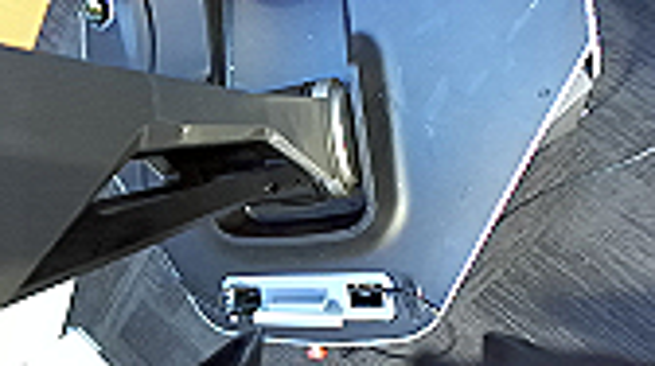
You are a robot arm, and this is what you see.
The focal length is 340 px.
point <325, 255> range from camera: 42.5 cm
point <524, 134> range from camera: 34.3 cm
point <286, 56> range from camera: 44.7 cm
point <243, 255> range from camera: 46.8 cm
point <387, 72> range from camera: 38.2 cm
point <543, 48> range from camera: 33.1 cm
